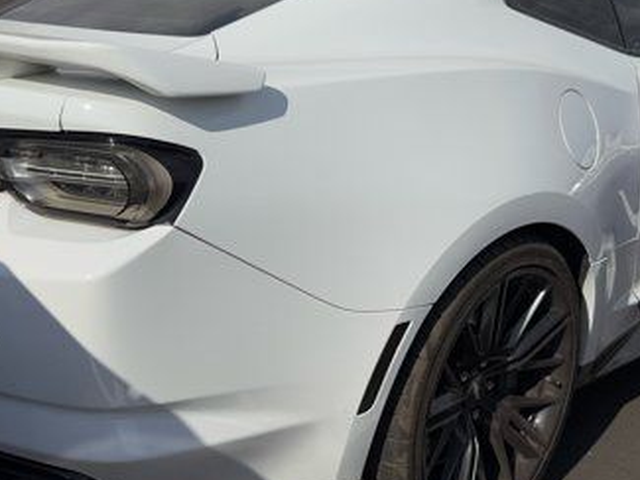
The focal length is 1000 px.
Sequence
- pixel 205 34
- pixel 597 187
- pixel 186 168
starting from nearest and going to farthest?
pixel 186 168, pixel 205 34, pixel 597 187

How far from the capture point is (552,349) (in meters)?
2.54

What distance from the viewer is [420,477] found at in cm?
216

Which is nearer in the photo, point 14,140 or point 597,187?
point 14,140

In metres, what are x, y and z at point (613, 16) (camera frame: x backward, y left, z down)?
(-2.83, -0.83, -0.63)

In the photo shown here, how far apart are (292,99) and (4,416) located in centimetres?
77

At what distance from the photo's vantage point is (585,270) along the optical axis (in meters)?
2.56

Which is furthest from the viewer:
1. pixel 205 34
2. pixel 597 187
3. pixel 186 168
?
pixel 597 187

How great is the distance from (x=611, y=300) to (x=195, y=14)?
1.35m

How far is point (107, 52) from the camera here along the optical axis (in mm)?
1596

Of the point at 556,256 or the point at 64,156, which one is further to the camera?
the point at 556,256

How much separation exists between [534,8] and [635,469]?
4.37ft

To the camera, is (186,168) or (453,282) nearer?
(186,168)

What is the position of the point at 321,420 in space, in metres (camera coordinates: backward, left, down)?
(-1.92, 0.00, 0.35)

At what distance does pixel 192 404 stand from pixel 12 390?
0.31 meters

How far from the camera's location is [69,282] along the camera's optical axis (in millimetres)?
1621

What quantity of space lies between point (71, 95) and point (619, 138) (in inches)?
58.9

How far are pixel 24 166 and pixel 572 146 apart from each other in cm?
131

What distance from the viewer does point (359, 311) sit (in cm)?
191

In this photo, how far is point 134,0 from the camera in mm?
2426

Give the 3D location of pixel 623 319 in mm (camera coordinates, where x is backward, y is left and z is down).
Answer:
(-2814, -851, 225)

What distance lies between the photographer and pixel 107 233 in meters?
1.66

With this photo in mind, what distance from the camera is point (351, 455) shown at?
6.50 ft
